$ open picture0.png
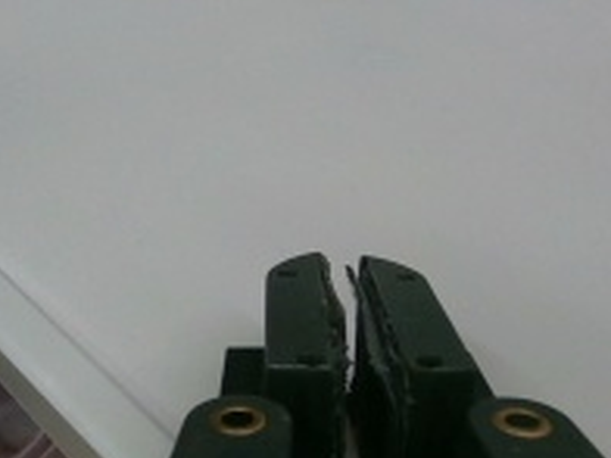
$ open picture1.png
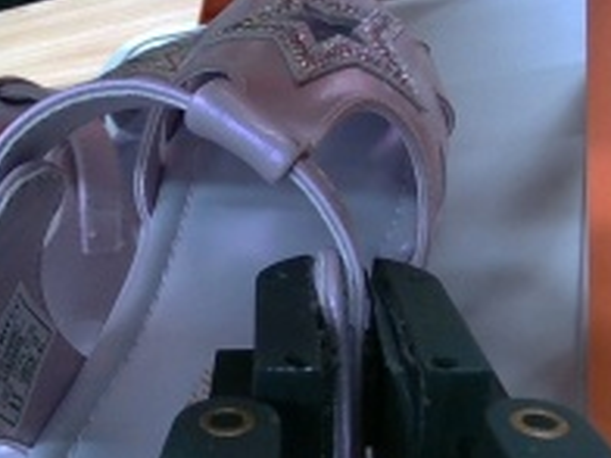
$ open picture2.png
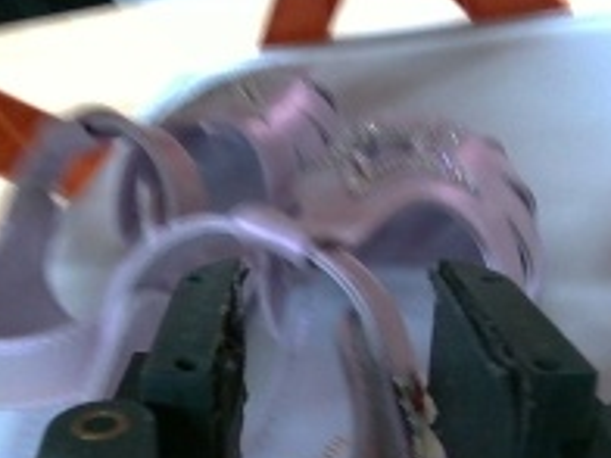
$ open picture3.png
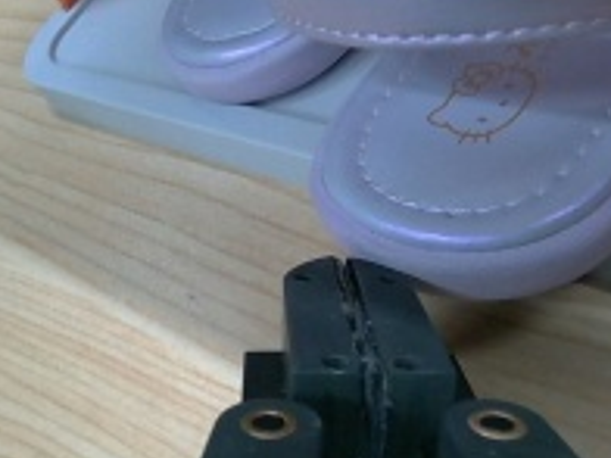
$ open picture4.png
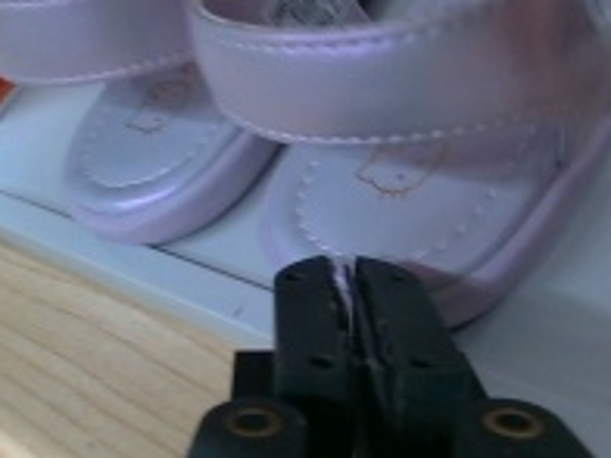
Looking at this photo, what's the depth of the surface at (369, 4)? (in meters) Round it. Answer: 0.18
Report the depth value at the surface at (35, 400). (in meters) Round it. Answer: 0.15
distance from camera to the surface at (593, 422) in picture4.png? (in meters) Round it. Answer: 0.10
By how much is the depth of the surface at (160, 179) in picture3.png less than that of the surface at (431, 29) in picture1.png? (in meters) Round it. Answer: 0.11
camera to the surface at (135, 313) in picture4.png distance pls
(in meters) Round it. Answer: 0.16
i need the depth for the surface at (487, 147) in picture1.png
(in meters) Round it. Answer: 0.21
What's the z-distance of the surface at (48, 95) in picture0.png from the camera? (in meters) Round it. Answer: 0.16
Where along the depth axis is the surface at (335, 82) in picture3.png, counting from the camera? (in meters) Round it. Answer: 0.15
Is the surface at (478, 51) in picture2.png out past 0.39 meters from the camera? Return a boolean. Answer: False
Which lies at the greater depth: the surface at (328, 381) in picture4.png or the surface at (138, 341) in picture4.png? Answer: surface at (138, 341) in picture4.png
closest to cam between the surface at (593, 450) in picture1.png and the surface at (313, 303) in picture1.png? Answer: surface at (593, 450) in picture1.png
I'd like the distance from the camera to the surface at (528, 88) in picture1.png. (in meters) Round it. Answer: 0.23
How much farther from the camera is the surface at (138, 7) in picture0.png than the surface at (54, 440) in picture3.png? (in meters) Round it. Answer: 0.06
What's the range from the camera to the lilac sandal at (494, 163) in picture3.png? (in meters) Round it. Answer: 0.10
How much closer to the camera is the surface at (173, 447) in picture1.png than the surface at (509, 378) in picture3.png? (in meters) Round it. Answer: 0.04
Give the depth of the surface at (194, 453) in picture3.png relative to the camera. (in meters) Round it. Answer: 0.12
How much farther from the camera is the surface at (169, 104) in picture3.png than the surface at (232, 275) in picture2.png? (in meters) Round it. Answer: 0.07
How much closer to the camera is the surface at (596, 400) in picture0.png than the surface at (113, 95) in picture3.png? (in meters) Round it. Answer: 0.08
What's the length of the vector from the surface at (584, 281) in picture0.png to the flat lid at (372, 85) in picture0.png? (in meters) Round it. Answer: 0.08
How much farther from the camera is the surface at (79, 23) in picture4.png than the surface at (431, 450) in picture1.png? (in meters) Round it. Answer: 0.04
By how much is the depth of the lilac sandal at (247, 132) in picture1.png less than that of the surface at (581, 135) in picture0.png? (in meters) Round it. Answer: 0.07
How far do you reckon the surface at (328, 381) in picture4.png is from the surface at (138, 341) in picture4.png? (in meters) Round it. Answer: 0.09
